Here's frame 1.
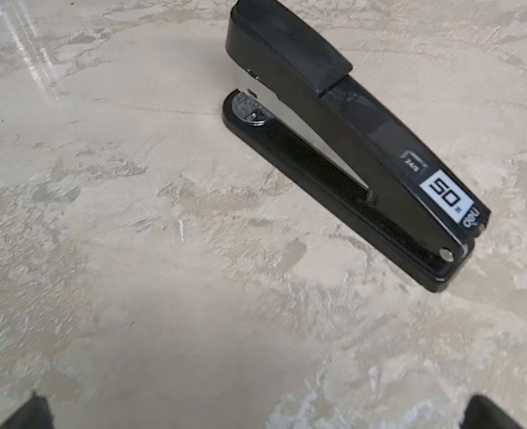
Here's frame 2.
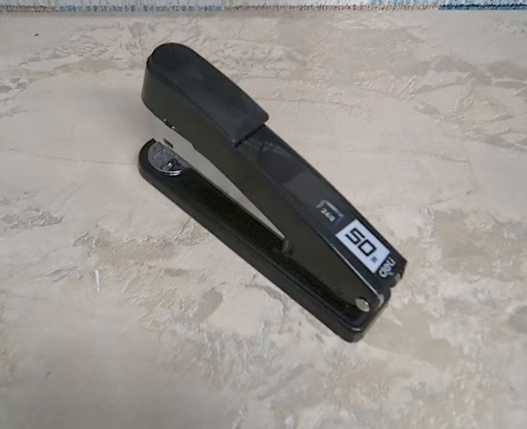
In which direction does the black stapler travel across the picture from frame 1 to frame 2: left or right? Left.
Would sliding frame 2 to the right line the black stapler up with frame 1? Yes.
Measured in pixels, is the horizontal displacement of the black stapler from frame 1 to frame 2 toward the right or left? Left.
